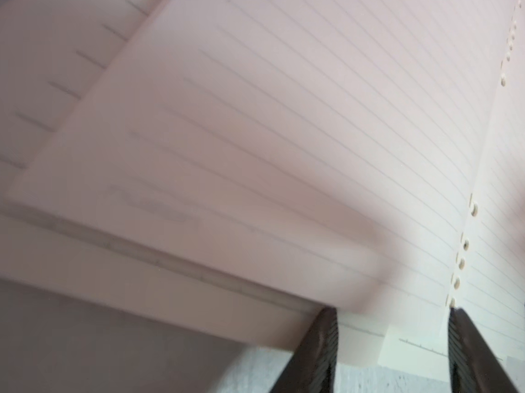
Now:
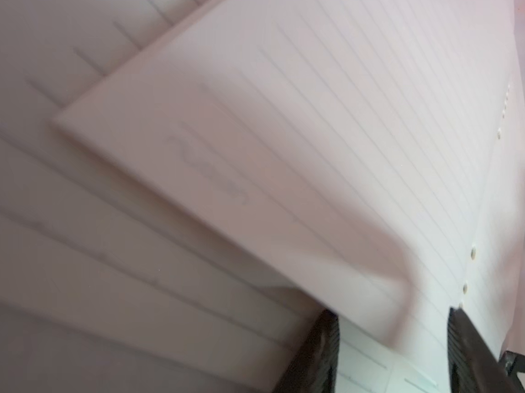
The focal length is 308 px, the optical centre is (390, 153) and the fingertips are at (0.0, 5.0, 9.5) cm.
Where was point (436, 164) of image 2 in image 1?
[416, 122]
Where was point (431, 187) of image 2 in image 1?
[411, 144]
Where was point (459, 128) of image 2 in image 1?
[444, 82]
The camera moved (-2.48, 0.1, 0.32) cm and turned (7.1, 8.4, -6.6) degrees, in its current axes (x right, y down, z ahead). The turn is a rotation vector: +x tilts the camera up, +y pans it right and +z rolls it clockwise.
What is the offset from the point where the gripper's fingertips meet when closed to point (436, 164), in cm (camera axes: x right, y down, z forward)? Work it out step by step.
In image 1: (416, 122)
Lens distortion: small
Without the rotation = (416, 122) rotated by (-7.1, -8.4, 6.6) degrees = (372, 161)
Shift in x = 372 - 436 = -64 px
Pixels from centre = 372 - 390 = -18 px
Depth = (focal length * move right - pixels from centre * move ahead) / shift = (308 * (-2.48) - (-18) * 0.32) / (-64) = (-763.84 - (-5.76)) / (-64) = -758.08 / (-64) = 11.8 cm
Right of the camera = (x - centre x) * depth / focal length = (436 - 390) * 11.8 / 308 = 1.8 cm
Down from the camera = (y - centre y) * depth / focal length = (164 - 153) * 11.8 / 308 = 0.4 cm
Offset = (right, down, depth) - fingertips = (1.8, 0.4, 11.8) - (0.0, 5.0, 9.5) = (1.8, -4.6, 2.3) cm
Would closing now pinch that exact spot? no
